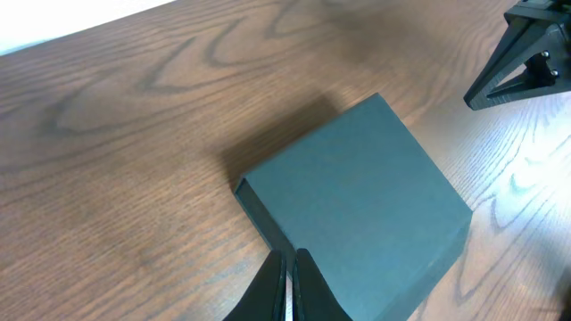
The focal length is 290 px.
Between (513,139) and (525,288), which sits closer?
(525,288)

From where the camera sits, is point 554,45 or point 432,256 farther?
point 432,256

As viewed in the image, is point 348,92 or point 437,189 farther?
point 348,92

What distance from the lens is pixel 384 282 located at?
0.938 ft

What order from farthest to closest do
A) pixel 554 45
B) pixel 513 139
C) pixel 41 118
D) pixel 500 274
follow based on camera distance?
pixel 513 139 > pixel 500 274 > pixel 41 118 > pixel 554 45

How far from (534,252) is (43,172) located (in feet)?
2.283

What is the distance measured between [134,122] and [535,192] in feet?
2.162

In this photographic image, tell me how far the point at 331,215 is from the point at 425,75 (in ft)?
1.215

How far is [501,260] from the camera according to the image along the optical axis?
445mm

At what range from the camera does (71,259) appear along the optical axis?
0.284 meters

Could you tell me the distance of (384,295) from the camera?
0.925 feet

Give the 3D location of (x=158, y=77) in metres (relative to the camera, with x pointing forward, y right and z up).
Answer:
(0.368, -0.165, 0.107)

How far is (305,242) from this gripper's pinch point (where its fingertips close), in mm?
184

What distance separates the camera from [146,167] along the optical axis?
331mm

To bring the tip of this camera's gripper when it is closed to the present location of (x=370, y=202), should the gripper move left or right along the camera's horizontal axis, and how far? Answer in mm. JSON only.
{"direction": "right", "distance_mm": 89}

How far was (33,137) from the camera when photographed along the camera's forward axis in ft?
1.002

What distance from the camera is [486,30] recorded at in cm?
62.3

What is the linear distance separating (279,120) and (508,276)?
16.56 inches

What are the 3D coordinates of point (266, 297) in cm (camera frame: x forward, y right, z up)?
(6.3, -0.5, -3.0)

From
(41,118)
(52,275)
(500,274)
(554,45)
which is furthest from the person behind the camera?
(500,274)

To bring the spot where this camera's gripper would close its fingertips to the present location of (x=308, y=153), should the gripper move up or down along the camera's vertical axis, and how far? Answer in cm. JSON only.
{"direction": "up", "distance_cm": 4.1}

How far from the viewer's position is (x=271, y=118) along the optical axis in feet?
1.308

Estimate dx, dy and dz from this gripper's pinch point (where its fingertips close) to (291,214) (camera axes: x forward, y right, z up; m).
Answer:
(0.182, 0.005, -0.017)

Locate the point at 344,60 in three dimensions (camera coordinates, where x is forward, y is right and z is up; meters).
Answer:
(0.471, 0.093, 0.164)

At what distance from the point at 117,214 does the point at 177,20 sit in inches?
10.76

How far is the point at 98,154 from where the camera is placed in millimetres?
320

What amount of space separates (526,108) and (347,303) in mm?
584
